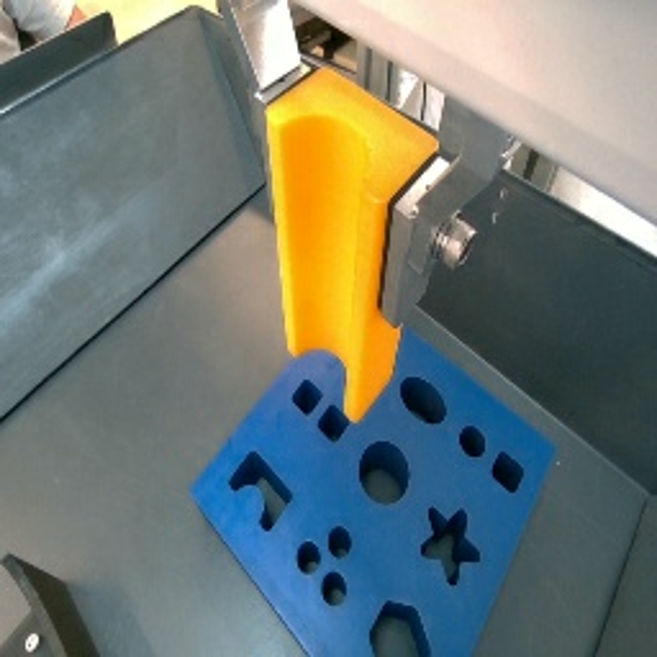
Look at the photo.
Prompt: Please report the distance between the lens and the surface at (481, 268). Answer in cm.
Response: 39.8 centimetres

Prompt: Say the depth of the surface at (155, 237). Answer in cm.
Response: 51.9 centimetres

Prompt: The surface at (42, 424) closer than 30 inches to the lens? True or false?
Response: true

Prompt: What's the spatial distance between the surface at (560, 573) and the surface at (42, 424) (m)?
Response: 0.528 metres

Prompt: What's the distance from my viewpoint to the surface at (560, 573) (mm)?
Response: 347 millimetres

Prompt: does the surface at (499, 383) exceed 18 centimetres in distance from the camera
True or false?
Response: true

